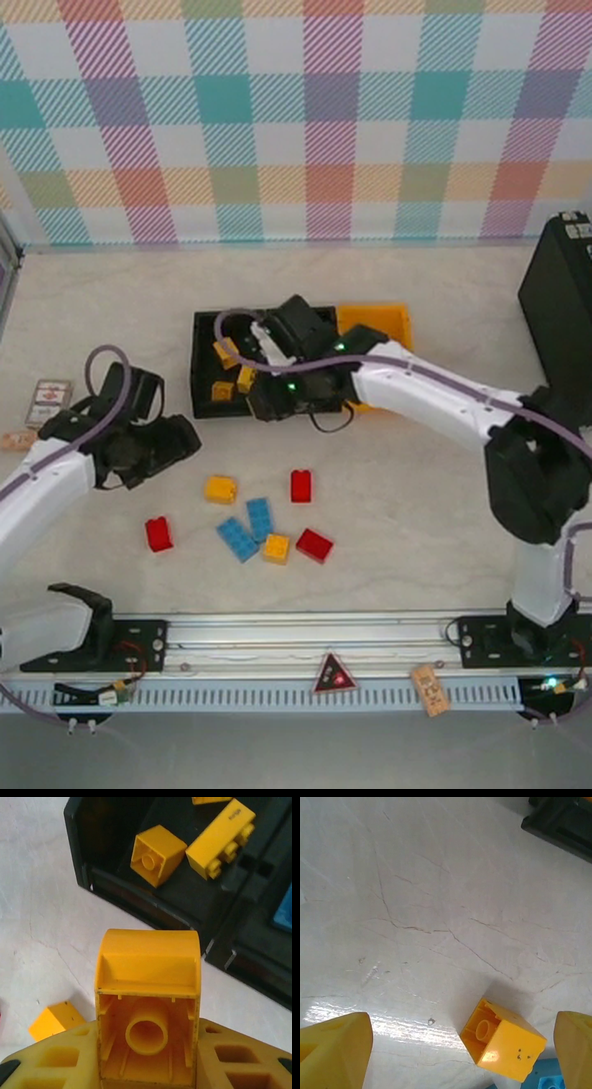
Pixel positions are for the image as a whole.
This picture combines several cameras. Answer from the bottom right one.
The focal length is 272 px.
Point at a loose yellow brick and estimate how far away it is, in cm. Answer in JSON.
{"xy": [502, 1038], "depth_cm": 15.9}
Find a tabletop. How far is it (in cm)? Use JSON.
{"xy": [381, 896], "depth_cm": 15.5}
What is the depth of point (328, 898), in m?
0.146
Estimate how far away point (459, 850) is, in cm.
16.5
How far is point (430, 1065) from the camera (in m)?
0.182
